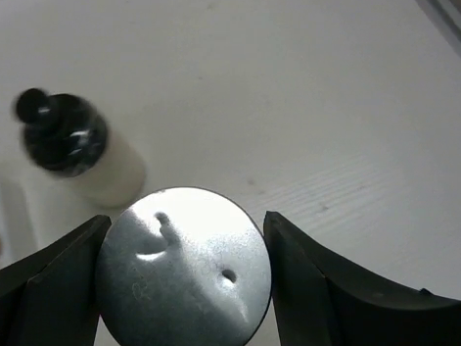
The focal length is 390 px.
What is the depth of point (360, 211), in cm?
32.3
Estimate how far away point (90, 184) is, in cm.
29.5
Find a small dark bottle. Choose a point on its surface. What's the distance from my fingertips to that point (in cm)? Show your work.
Where the fingertips would meet: pixel (187, 223), depth ≈ 14.9 cm
Small dark bottle: pixel (69, 139), depth ≈ 25.7 cm
Ahead = object depth - fingertip depth = 25.7 - 14.9 = 10.8 cm
Right of the fingertips ≈ -8.3 cm
Down from the fingertips ≈ -4.1 cm
Straight-line distance = √(ahead² + right² + down²) = √(10.8² + (-8.3)² + (-4.1)²) = 14.2 cm
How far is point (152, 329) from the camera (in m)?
0.108
